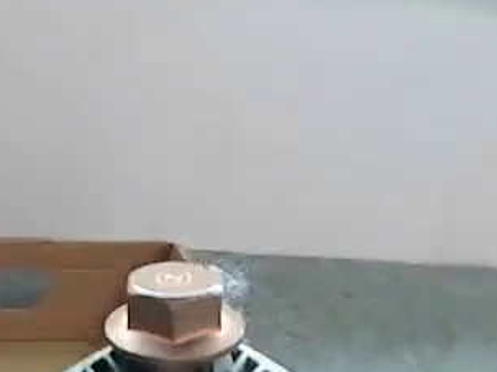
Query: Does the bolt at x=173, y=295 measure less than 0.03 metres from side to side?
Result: yep
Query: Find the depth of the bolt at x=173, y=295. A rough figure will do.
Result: 0.11 metres
